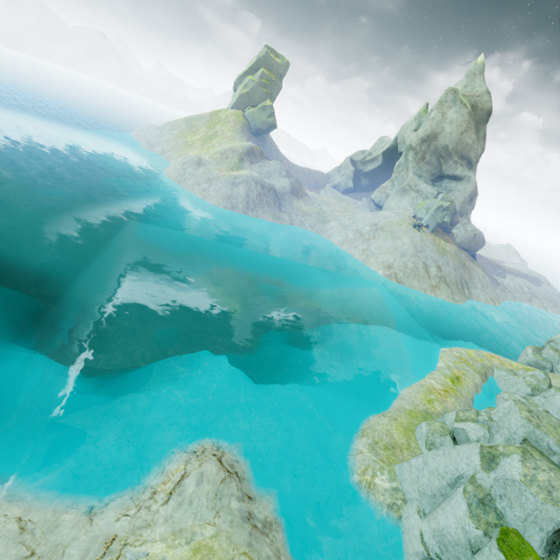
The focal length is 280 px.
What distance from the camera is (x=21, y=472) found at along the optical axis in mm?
8523

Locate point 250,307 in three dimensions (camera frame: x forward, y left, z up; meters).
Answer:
(30.12, 3.15, -2.97)

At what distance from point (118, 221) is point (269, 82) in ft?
152

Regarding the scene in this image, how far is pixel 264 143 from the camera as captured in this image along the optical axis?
62.0 meters

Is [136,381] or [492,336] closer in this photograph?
[136,381]

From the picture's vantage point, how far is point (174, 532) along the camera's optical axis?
777cm

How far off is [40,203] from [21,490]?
117 ft

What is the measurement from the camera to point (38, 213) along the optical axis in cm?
3203

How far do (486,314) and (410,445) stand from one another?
3543 centimetres

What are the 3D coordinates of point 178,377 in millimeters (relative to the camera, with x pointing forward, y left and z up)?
(14531, 5290, -5063)

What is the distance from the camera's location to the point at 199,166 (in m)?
42.4

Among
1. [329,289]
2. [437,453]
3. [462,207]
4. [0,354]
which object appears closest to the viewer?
[437,453]

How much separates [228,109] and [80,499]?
222 feet

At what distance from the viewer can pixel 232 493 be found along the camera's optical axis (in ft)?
30.3

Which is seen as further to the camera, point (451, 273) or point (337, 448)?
point (451, 273)

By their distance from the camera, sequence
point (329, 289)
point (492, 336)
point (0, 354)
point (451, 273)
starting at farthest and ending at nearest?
point (451, 273) > point (492, 336) > point (329, 289) > point (0, 354)

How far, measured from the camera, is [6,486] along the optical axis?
8.03 metres

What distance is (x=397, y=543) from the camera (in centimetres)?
1053

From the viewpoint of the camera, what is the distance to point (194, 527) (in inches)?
315

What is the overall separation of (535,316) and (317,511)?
200 ft

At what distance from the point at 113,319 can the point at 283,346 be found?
14.5 m

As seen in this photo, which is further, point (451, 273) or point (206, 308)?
point (451, 273)

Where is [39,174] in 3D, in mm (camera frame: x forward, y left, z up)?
(44438, 38119, 16733)
